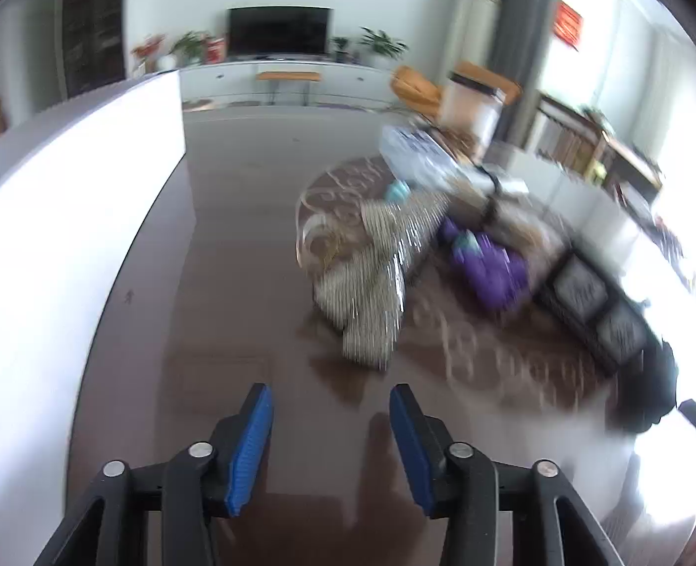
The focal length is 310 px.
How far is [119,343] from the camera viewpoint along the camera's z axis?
0.123 metres

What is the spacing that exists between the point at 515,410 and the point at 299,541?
0.399 ft

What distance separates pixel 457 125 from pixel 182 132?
37.3cm

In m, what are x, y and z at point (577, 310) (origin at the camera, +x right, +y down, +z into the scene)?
(0.163, 0.014, 0.171)

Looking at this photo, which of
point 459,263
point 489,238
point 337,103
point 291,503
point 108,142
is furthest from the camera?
point 337,103

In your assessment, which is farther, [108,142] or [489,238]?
[489,238]

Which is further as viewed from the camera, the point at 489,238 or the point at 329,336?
the point at 489,238

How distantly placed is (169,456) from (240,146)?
307mm

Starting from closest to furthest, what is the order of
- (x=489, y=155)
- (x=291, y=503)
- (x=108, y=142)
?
(x=291, y=503) → (x=108, y=142) → (x=489, y=155)

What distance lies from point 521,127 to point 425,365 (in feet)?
8.855

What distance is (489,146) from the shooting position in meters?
0.478

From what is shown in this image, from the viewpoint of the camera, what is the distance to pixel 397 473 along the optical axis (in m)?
0.106

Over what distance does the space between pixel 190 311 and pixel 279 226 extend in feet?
0.285

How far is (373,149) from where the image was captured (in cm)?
33.5

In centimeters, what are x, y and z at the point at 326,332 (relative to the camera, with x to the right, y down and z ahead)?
(-1.0, 2.5, 14.9)

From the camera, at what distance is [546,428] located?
0.415 feet

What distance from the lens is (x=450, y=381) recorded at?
0.460ft

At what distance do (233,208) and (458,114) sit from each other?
363mm

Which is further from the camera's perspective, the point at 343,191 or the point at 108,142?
the point at 343,191

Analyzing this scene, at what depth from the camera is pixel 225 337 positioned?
13.7cm

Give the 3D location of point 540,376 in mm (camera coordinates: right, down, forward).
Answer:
(117, 52, 150)

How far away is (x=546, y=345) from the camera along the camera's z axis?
0.550ft

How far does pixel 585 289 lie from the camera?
16.2 centimetres
